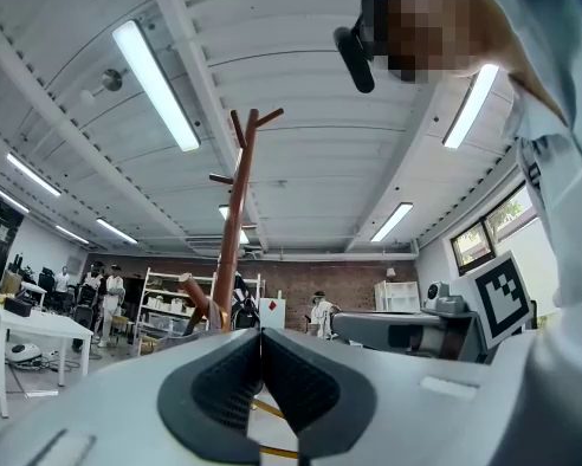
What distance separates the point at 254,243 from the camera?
3993mm

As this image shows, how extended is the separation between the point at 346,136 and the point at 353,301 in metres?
3.43

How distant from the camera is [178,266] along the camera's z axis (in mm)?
4161

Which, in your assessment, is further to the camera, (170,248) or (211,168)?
(170,248)

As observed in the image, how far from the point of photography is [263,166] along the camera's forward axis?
7.214 ft

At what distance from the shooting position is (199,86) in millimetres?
1090

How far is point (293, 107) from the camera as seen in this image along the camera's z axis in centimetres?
153.9

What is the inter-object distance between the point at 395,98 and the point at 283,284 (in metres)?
3.83

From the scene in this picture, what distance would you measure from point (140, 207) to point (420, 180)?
15.351 ft

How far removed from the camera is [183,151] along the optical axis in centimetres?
187.2

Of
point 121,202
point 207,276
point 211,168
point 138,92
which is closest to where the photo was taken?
point 138,92

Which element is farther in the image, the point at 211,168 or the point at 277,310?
the point at 277,310

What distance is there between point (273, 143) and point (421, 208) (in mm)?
2836

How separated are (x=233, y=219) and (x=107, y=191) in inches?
149.85

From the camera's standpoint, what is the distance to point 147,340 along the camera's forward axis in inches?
68.27

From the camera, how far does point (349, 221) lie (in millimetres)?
3431

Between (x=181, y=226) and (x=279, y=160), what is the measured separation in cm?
282.4

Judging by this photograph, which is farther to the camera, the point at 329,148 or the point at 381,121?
the point at 329,148

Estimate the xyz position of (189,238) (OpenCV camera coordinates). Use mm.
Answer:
(-2414, 116, 3849)

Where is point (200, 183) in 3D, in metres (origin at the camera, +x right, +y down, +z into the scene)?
(-1.333, -0.757, 2.412)

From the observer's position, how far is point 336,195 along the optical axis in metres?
2.76

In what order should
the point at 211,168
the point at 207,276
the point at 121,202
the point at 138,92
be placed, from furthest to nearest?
the point at 207,276 → the point at 121,202 → the point at 211,168 → the point at 138,92

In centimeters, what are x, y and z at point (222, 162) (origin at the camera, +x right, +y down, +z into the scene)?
(-84.5, -91.6, 209.6)
